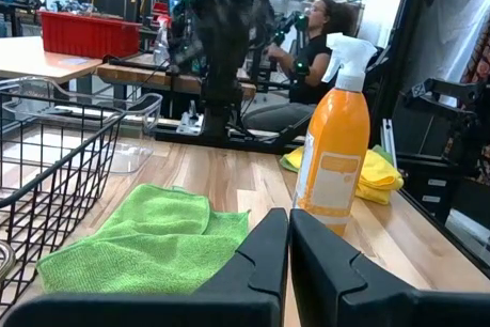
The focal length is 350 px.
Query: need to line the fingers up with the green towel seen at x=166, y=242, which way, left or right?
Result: Left
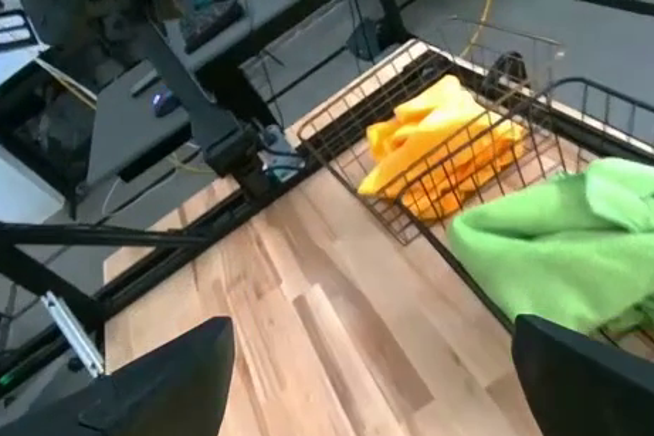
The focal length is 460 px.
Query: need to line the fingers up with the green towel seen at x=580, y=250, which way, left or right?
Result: Right
